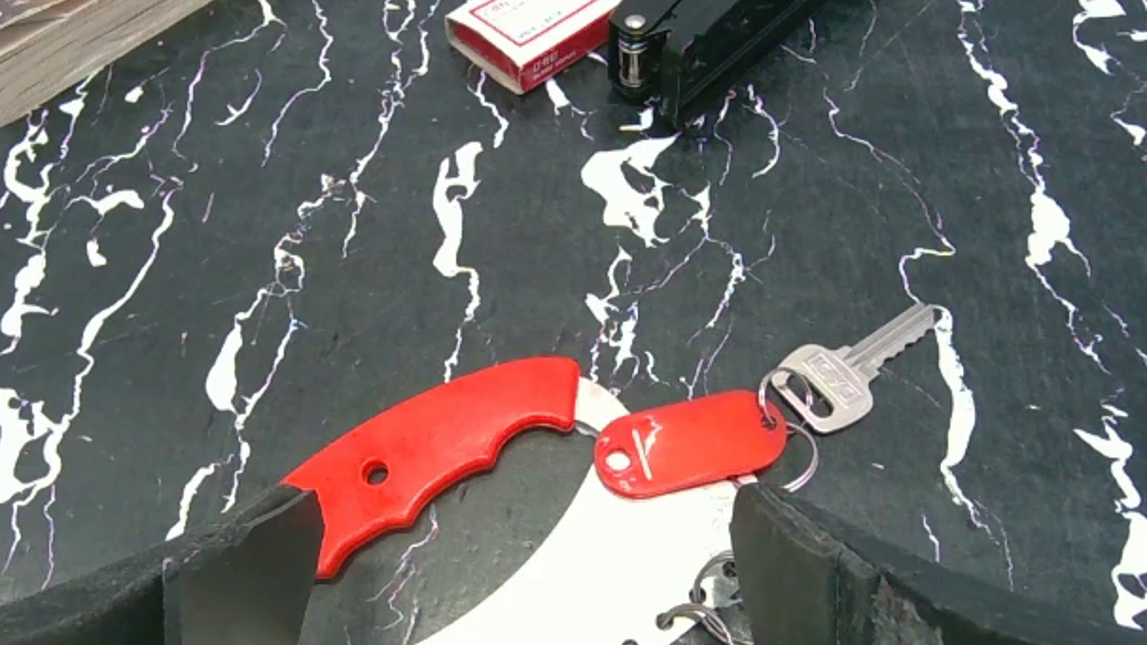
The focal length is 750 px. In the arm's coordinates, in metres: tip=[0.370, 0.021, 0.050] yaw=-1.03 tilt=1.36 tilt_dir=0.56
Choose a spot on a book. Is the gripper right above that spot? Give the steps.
Book: pixel (35, 17)
Where the gripper would land: (516, 543)
Gap right in the image ≈ -0.156 m
Gap up in the image ≈ 0.171 m
Image right, in the arm's axes = (cos(yaw), sin(yaw)) = (cos(-1.03), sin(-1.03)) = (0.515, -0.857)
Image up, in the arm's axes = (-sin(yaw), cos(yaw)) = (0.857, 0.515)
Move = gap right × image right + gap up × image up = -0.156 × (0.515, -0.857) + 0.171 × (0.857, 0.515) = (0.066, 0.222) m
New position = tip + move = (0.370, 0.021) + (0.066, 0.222) = (0.436, 0.243) m
Distance to move = √(0.066² + 0.222²) = 0.232 m
Lined up (within 0.02 m)? 0.232 ≥ 0.02, so no
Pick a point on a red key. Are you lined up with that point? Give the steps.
Red key: pixel (706, 439)
Where the gripper would land: (516, 543)
Gap right in the image ≈ 0.049 m
Gap up in the image ≈ 0.025 m
Image right, in the arm's axes = (cos(yaw), sin(yaw)) = (cos(-1.03), sin(-1.03)) = (0.515, -0.857)
Image up, in the arm's axes = (-sin(yaw), cos(yaw)) = (0.857, 0.515)
Move = gap right × image right + gap up × image up = 0.049 × (0.515, -0.857) + 0.025 × (0.857, 0.515) = (0.047, -0.029) m
New position = tip + move = (0.370, 0.021) + (0.047, -0.029) = (0.417, -0.008) m
Distance to move = √(0.047² + (-0.029)²) = 0.055 m
Lined up (within 0.02 m)? 0.055 ≥ 0.02, so no
